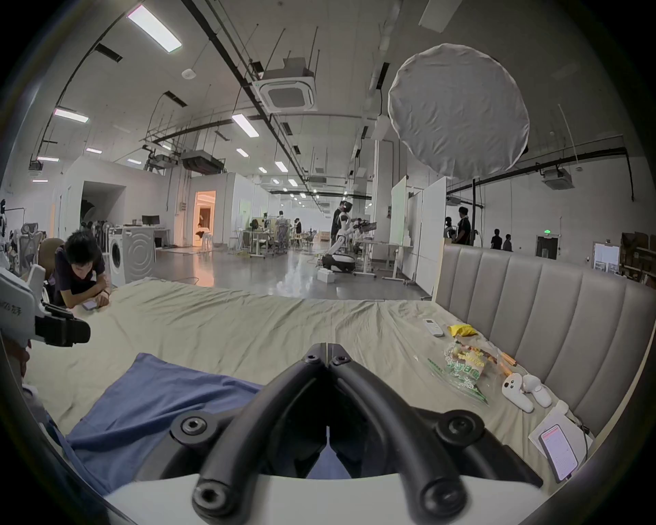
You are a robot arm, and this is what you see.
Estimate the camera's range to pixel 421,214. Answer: 324.0 cm
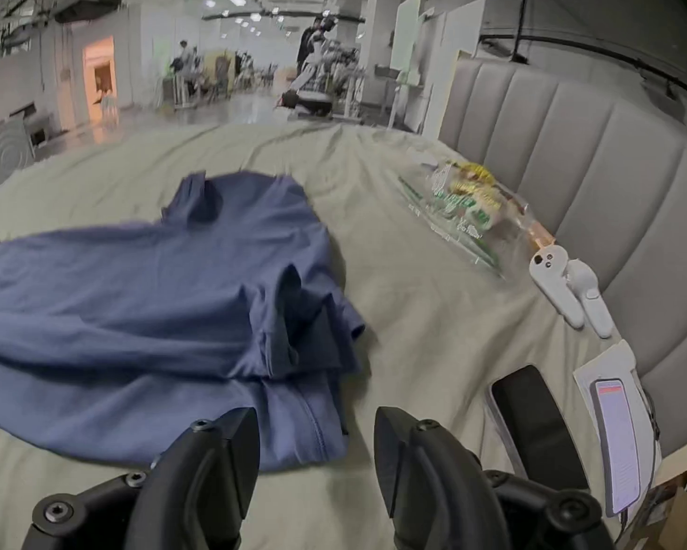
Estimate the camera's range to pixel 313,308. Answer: 19.4 cm
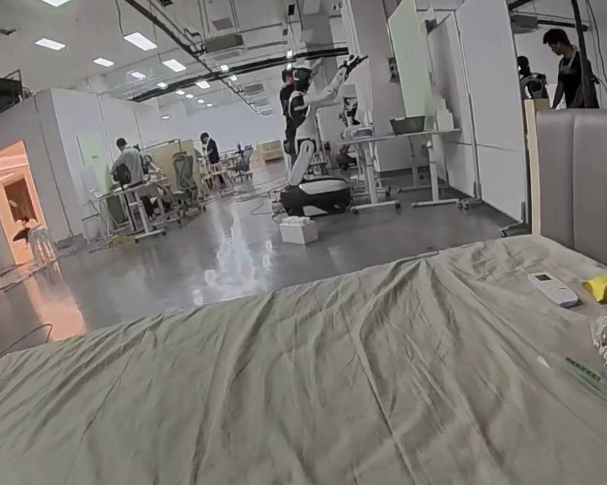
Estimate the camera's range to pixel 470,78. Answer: 300.9 cm
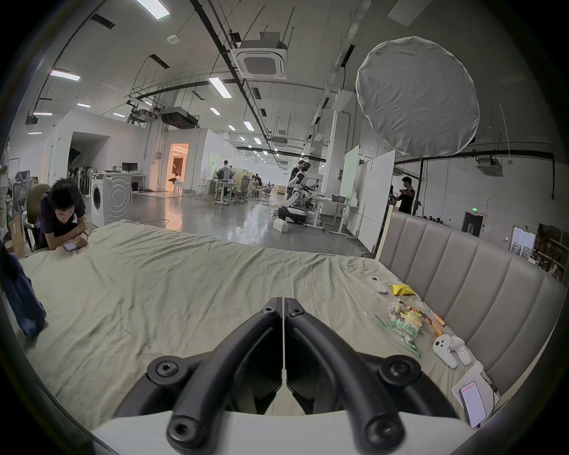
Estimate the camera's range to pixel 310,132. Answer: 696.1 cm
